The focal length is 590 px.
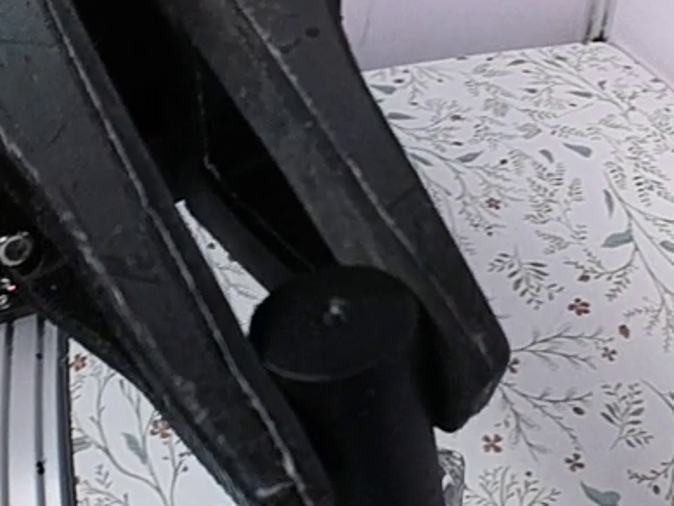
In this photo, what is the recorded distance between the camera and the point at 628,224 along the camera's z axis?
18.73 inches

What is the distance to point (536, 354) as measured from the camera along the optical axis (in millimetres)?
390

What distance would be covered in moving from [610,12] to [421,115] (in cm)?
39.5

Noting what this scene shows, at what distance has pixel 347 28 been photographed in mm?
694

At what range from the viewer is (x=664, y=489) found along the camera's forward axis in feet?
1.013

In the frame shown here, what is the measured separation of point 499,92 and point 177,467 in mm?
513

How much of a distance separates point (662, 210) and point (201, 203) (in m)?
0.507

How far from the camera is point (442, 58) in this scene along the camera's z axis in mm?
761

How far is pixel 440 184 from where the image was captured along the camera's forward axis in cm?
52.3

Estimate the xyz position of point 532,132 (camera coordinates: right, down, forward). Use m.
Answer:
(0.200, -0.126, 0.577)

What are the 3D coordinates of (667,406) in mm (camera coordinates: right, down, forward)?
(226, 104, 350)

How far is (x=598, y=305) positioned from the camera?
1.364 feet

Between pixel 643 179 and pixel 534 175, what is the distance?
115 millimetres

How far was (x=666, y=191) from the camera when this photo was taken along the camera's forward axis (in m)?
0.505

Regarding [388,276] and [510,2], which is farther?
[510,2]

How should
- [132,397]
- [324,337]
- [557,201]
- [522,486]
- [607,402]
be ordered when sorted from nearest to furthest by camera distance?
[324,337], [522,486], [607,402], [132,397], [557,201]

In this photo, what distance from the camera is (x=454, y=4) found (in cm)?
70.6

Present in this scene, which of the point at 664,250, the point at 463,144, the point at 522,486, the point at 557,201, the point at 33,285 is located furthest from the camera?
the point at 463,144

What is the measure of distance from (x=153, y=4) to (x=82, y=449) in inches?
13.84

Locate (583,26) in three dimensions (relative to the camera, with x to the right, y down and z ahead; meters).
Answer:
(0.359, -0.341, 0.781)

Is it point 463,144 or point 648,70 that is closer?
point 463,144

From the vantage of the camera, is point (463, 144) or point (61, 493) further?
point (463, 144)

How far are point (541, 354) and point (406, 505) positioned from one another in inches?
14.21
